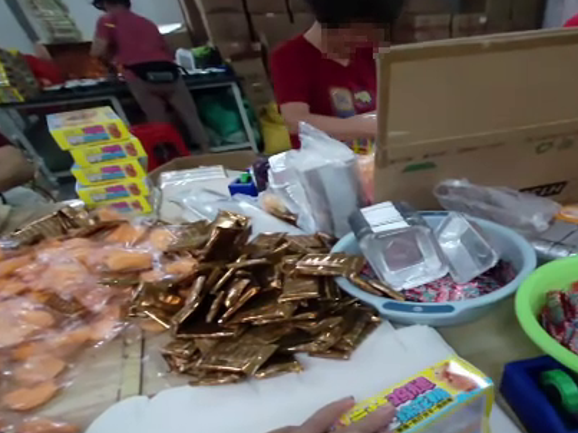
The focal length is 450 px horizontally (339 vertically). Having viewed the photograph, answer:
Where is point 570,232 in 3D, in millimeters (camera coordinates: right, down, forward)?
(422, 26, 608)

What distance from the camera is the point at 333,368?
1.641 ft

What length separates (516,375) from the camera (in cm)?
39.4

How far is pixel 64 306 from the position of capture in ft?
2.448

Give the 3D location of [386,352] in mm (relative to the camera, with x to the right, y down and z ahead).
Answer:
(117, 218, 506)

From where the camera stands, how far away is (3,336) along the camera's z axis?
0.640 m

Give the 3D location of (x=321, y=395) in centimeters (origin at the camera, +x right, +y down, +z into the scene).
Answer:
(3.4, 26.0, 45.7)

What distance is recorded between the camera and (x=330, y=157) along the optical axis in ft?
2.348

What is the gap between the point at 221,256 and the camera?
2.233 feet

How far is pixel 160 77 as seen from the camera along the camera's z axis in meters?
3.244

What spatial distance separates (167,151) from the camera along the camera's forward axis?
3635 mm

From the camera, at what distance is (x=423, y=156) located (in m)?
0.629
